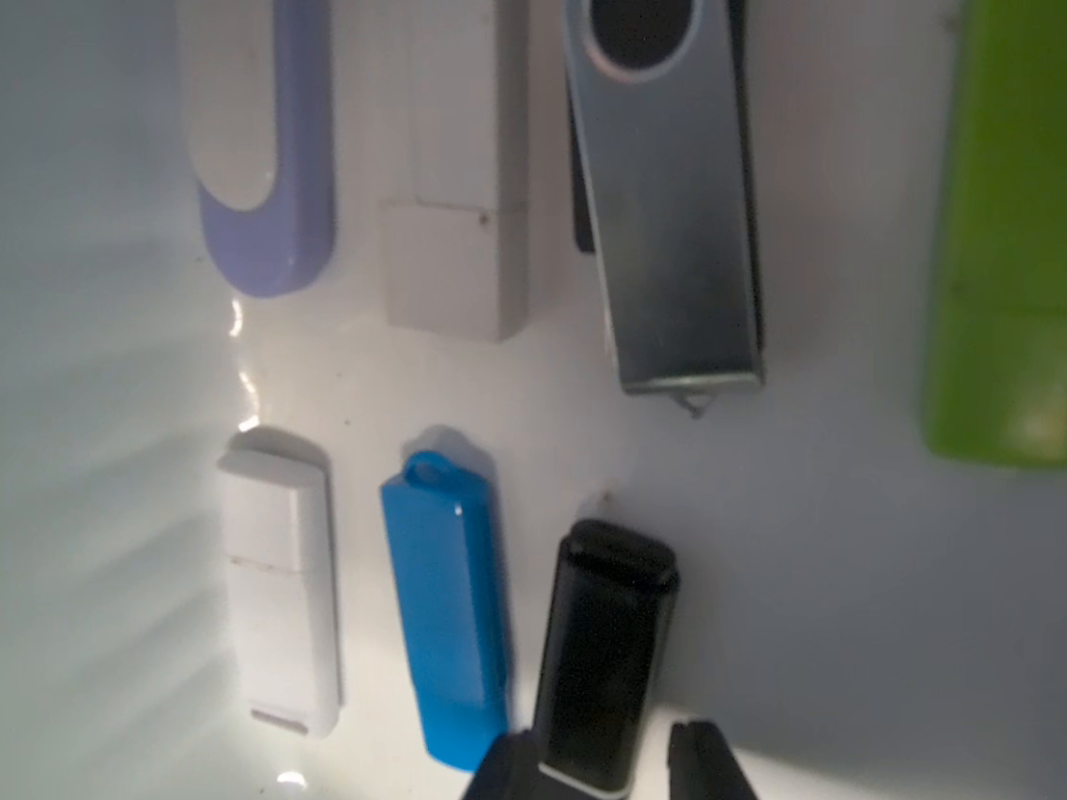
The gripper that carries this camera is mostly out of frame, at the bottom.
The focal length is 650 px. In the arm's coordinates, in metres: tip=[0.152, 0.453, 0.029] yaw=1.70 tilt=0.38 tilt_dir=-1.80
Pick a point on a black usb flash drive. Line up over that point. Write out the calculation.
Black usb flash drive: at (603, 653)
Spot straight below the gripper: (602, 764)
Gap right in the image: about -0.001 m
Gap up in the image: about 0.018 m
Image right, in the arm's axes = (cos(yaw), sin(yaw)) = (cos(1.70), sin(1.70)) = (-0.129, 0.992)
Image up, in the arm's axes = (-sin(yaw), cos(yaw)) = (-0.992, -0.129)
Move = gap right * image right + gap up * image up = -0.001 * (-0.129, 0.992) + 0.018 * (-0.992, -0.129) = (-0.018, -0.003) m
Target = tip + move = (0.152, 0.453) + (-0.018, -0.003) = (0.134, 0.450) m
Distance to move = sqrt((-0.018)^2 + (-0.003)^2) = 0.018 m
Already lined up (within 0.02 m)? 0.018 < 0.02, so yes
